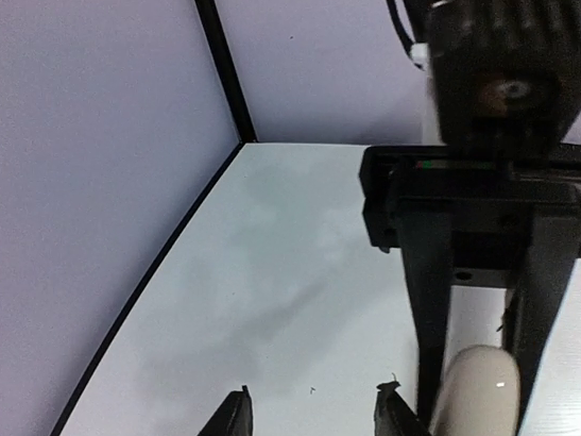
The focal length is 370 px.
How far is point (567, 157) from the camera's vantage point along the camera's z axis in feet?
0.36

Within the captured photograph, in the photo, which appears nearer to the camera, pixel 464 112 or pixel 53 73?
pixel 464 112

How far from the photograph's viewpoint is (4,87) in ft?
1.15

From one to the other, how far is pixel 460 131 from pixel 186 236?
633 millimetres

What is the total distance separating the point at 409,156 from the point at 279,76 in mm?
690

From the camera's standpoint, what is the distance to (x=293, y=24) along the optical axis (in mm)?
660

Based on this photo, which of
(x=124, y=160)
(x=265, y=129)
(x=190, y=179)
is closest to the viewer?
(x=124, y=160)

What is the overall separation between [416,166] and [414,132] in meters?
0.67

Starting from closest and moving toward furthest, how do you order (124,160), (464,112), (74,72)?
(464,112) < (74,72) < (124,160)

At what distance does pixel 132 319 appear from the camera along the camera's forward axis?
553mm

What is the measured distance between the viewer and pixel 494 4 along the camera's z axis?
0.05m

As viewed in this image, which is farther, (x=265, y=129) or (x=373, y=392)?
(x=265, y=129)

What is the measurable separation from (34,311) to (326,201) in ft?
1.69

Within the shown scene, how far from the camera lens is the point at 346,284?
514 mm

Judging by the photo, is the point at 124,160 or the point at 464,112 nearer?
the point at 464,112

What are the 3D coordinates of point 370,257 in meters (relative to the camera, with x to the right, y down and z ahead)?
(0.119, 0.060, 0.537)

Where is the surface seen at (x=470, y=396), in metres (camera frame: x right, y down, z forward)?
(0.049, 0.049, 0.084)

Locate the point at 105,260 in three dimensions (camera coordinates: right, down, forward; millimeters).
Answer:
(-308, 70, 552)

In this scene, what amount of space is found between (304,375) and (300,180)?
38.9 cm

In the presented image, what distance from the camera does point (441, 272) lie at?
112mm

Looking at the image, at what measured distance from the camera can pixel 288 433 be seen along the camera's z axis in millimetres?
380

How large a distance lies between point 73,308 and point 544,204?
23.55 inches

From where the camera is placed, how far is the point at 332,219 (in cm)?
61.3
